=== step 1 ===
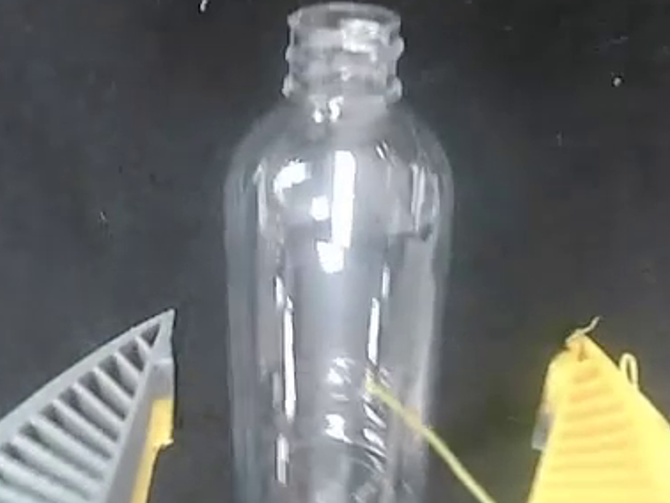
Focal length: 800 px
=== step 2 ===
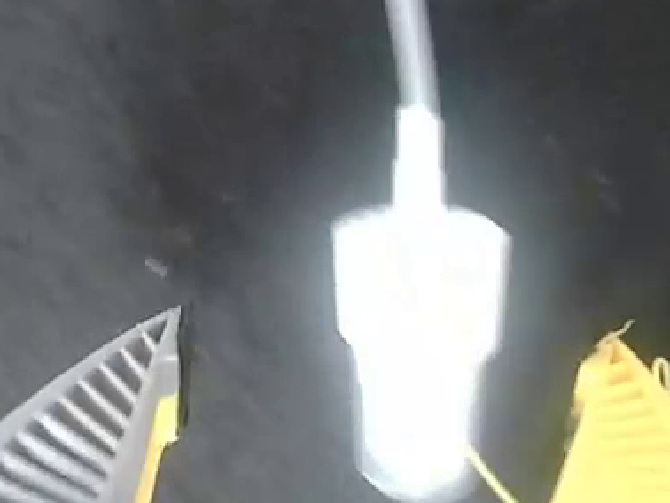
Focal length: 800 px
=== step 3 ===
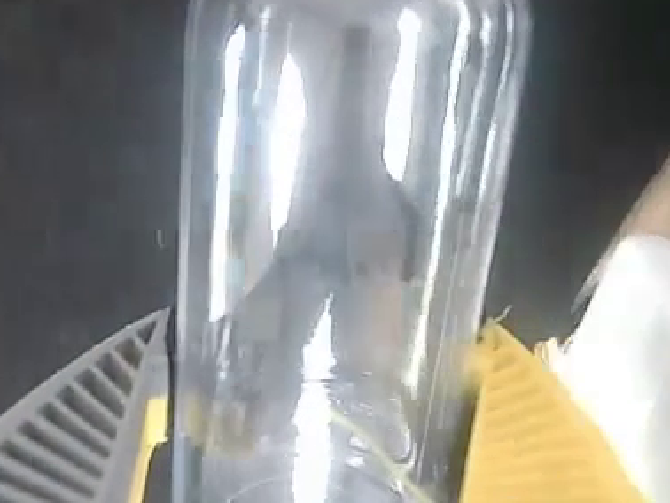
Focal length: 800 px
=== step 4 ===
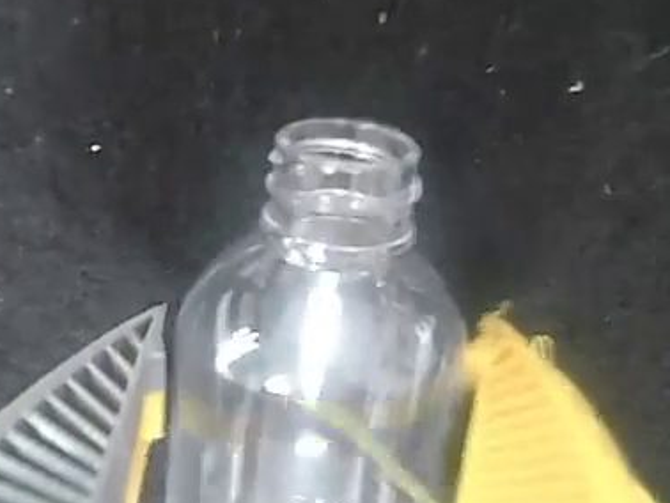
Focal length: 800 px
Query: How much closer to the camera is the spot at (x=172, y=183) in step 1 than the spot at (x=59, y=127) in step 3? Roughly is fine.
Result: 4 cm.
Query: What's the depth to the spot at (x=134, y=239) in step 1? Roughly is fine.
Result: Approximately 17 cm.
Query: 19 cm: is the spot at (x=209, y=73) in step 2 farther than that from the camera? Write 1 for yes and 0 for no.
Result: 0
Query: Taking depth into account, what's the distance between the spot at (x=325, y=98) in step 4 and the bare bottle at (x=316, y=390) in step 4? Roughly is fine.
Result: Approximately 4 cm.
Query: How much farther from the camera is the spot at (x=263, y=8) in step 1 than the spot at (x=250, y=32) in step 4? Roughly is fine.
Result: 3 cm.
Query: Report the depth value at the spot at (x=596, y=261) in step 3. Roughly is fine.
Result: Approximately 19 cm.
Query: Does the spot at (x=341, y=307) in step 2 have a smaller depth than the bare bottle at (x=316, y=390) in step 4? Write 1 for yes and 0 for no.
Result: 0
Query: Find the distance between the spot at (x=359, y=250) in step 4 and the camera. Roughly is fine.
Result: Approximately 11 cm.
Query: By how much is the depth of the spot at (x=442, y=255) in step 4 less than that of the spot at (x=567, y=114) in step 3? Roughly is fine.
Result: 5 cm.
